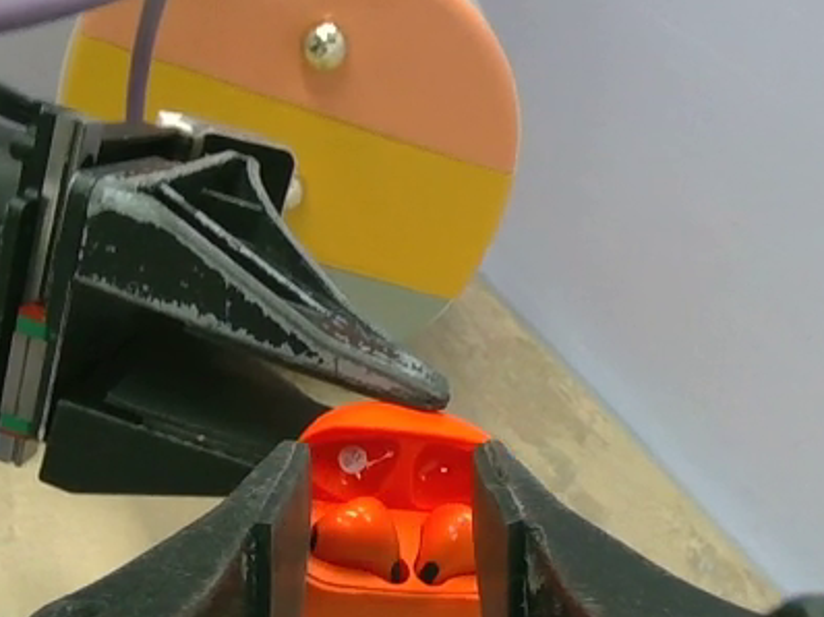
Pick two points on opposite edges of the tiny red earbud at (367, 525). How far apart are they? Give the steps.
Actual size: about 1.4 cm
Endpoints: (354, 568), (376, 499)
Size in the image = sqrt((376 - 354)^2 + (568 - 499)^2) = 72 px
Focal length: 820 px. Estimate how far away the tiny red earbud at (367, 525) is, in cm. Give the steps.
Depth = focal length * actual size / size in the image = 820 * 1.4 / 72 = 15.9 cm
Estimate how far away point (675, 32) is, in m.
0.56
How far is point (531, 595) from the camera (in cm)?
8.8
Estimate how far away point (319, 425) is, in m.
0.16
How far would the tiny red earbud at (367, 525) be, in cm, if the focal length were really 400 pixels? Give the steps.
Depth = focal length * actual size / size in the image = 400 * 1.4 / 72 = 7.8 cm
